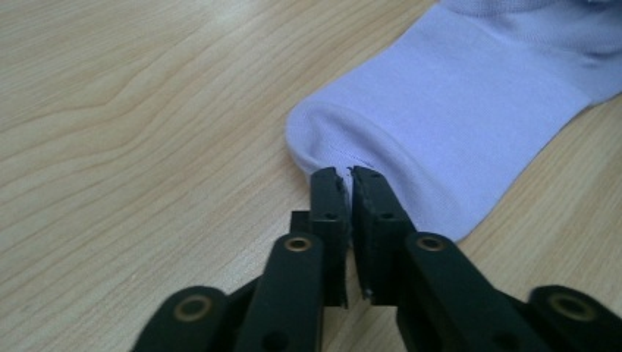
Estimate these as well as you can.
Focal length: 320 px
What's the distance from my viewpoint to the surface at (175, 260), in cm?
~10.5 centimetres
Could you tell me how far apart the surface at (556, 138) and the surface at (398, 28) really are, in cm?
~8.8 centimetres
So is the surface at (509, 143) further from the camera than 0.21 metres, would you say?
No
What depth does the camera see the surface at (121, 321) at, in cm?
~9.6 centimetres
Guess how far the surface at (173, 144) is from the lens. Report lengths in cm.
~12.5 centimetres
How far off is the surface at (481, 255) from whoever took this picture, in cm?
~11.0 centimetres
